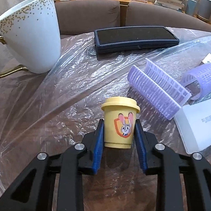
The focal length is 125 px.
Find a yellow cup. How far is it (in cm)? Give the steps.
Pixel: (119, 122)
Edges: (118, 148), (121, 96)
Size in the image = sqrt((121 - 118)**2 + (148 - 96)**2) = 52 px
Actual size ~ 4.5 cm
Depth = focal length * actual size / size in the image = 125 * 4.5 / 52 = 10.8 cm
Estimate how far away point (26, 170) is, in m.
0.05
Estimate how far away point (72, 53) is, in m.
0.20
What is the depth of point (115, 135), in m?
0.10
